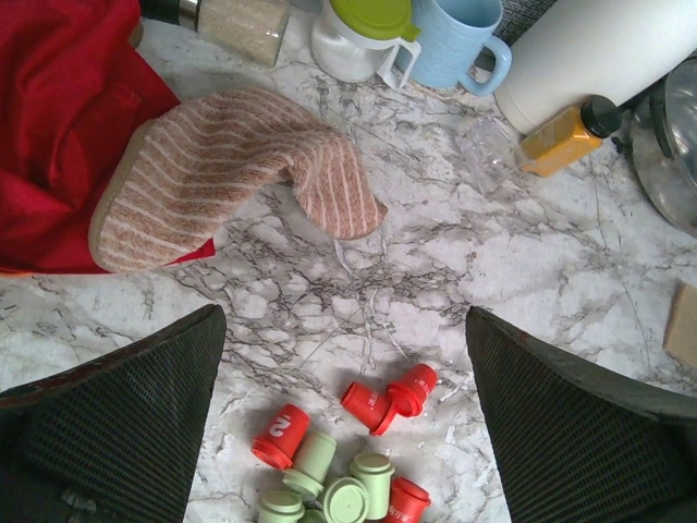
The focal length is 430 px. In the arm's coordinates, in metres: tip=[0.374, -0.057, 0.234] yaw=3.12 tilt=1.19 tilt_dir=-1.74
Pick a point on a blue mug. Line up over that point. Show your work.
Blue mug: at (455, 27)
Spot straight below the gripper: (245, 356)
Error right in the picture ≈ 0.170 m
Error up in the picture ≈ 0.313 m
Picture right, in the arm's axes = (cos(yaw), sin(yaw)) = (cos(3.12), sin(3.12)) = (-1.000, 0.022)
Picture up, in the arm's axes = (-sin(yaw), cos(yaw)) = (-0.022, -1.000)
Move = error right × picture right + error up × picture up = 0.170 × (-1.000, 0.022) + 0.313 × (-0.022, -1.000) = (-0.177, -0.309) m
Goal = tip + move = (0.374, -0.057) + (-0.177, -0.309) = (0.197, -0.366) m
Distance to move = √((-0.177)² + (-0.309)²) = 0.356 m
Already lined up (within 0.02 m)? 0.356 ≥ 0.02, so no
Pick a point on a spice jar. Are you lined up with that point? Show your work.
Spice jar: at (574, 133)
Spot straight below the gripper: (245, 356)
Error right in the picture ≈ 0.315 m
Error up in the picture ≈ 0.231 m
Picture right, in the arm's axes = (cos(yaw), sin(yaw)) = (cos(3.12), sin(3.12)) = (-1.000, 0.022)
Picture up, in the arm's axes = (-sin(yaw), cos(yaw)) = (-0.022, -1.000)
Move = error right × picture right + error up × picture up = 0.315 × (-1.000, 0.022) + 0.231 × (-0.022, -1.000) = (-0.320, -0.224) m
Goal = tip + move = (0.374, -0.057) + (-0.320, -0.224) = (0.054, -0.281) m
Distance to move = √((-0.320)² + (-0.224)²) = 0.391 m
Lined up (within 0.02 m)? 0.391 ≥ 0.02, so no
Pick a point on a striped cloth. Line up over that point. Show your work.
Striped cloth: at (197, 160)
Spot straight below the gripper: (245, 356)
Error right in the picture ≈ -0.053 m
Error up in the picture ≈ 0.143 m
Picture right, in the arm's axes = (cos(yaw), sin(yaw)) = (cos(3.12), sin(3.12)) = (-1.000, 0.022)
Picture up, in the arm's axes = (-sin(yaw), cos(yaw)) = (-0.022, -1.000)
Move = error right × picture right + error up × picture up = -0.053 × (-1.000, 0.022) + 0.143 × (-0.022, -1.000) = (0.050, -0.144) m
Goal = tip + move = (0.374, -0.057) + (0.050, -0.144) = (0.424, -0.201) m
Distance to move = √(0.050² + (-0.144)²) = 0.152 m
Already lined up (within 0.02 m)? 0.152 ≥ 0.02, so no
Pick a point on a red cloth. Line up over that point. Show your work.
Red cloth: at (78, 89)
Spot straight below the gripper: (245, 356)
Error right in the picture ≈ -0.139 m
Error up in the picture ≈ 0.183 m
Picture right, in the arm's axes = (cos(yaw), sin(yaw)) = (cos(3.12), sin(3.12)) = (-1.000, 0.022)
Picture up, in the arm's axes = (-sin(yaw), cos(yaw)) = (-0.022, -1.000)
Move = error right × picture right + error up × picture up = -0.139 × (-1.000, 0.022) + 0.183 × (-0.022, -1.000) = (0.135, -0.186) m
Goal = tip + move = (0.374, -0.057) + (0.135, -0.186) = (0.509, -0.243) m
Distance to move = √(0.135² + (-0.186)²) = 0.230 m
Already lined up (within 0.02 m)? 0.230 ≥ 0.02, so no
